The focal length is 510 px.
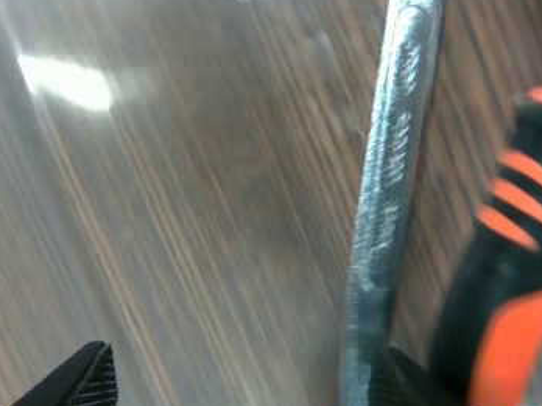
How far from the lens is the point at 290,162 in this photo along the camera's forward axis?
0.373 feet

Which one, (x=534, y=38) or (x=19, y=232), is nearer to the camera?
(x=534, y=38)

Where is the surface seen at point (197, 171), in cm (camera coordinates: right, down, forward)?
(-1.8, -0.7, 11.8)

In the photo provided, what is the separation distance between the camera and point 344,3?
0.104 meters

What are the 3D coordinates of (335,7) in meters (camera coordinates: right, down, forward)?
(0.013, -0.041, 0.104)

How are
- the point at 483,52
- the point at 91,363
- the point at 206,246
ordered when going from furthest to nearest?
the point at 206,246 → the point at 483,52 → the point at 91,363

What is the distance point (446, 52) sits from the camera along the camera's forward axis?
0.337 feet

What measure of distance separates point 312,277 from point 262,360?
0.084 ft

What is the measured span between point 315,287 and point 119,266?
50 millimetres

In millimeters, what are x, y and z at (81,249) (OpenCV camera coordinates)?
(-49, 12, 129)

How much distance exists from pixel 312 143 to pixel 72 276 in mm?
72

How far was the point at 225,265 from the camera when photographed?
122 mm

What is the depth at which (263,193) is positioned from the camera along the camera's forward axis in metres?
0.117

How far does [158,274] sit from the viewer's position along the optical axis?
0.126 m

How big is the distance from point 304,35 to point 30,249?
0.090 m

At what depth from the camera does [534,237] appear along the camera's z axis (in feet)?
0.249

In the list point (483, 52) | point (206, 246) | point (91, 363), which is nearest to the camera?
point (91, 363)

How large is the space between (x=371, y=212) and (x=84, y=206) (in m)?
0.070

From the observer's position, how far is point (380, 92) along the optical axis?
0.104m

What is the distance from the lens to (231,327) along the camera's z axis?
0.413 feet

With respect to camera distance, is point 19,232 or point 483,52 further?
point 19,232

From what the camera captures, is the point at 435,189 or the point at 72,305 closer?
the point at 435,189

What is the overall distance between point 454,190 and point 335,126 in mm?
28
